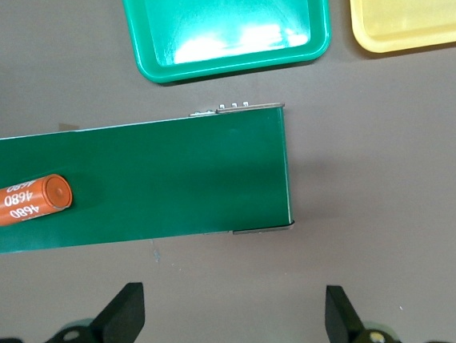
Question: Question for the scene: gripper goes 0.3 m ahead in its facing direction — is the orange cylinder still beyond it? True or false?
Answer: False

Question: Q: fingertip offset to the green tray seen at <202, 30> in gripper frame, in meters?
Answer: Left 0.061 m, up 0.228 m, forward 0.276 m

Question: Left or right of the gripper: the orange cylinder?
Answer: Left

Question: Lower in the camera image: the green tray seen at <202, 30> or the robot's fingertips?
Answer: The robot's fingertips

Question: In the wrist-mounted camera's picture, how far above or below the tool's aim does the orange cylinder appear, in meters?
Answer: Up 0.020 m

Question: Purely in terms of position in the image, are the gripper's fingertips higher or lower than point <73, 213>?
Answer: Lower

